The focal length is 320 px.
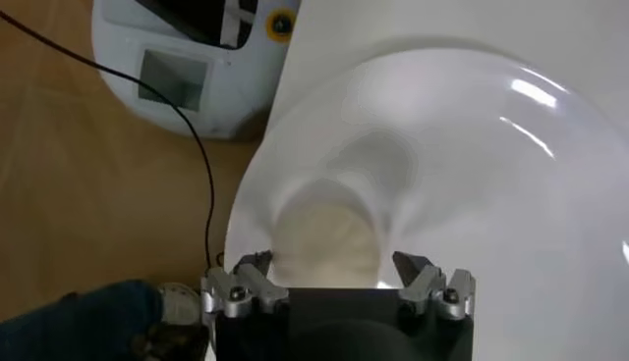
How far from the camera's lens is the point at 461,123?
253 mm

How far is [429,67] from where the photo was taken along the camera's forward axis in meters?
0.241

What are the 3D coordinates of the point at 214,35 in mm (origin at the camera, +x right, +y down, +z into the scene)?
(-249, -352, 770)

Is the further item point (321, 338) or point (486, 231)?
point (486, 231)

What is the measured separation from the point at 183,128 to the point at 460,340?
0.843 metres

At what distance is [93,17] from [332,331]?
1038 millimetres

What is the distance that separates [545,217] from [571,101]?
89 mm

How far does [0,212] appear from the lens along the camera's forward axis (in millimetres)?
1055

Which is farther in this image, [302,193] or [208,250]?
[208,250]

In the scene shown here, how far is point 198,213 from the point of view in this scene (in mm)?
1030

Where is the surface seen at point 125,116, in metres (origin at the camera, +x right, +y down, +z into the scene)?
(-0.633, -0.216, 1.049)

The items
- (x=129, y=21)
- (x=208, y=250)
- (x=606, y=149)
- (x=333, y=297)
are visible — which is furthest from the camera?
(x=208, y=250)

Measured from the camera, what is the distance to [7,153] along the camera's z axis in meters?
1.062

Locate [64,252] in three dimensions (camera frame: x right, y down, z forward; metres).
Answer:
(-0.832, 0.232, 1.045)

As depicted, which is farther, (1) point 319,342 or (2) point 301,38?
(2) point 301,38

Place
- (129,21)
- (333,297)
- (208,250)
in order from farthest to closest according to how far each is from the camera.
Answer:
(208,250) > (129,21) > (333,297)

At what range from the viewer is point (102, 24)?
2.690ft

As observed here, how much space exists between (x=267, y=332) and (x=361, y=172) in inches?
5.91

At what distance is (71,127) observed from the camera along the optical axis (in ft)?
3.467

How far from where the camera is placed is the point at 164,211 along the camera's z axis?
1.034 m

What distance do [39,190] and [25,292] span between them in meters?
0.335

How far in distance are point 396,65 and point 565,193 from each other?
6.50 inches

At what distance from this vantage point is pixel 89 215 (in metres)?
1.045
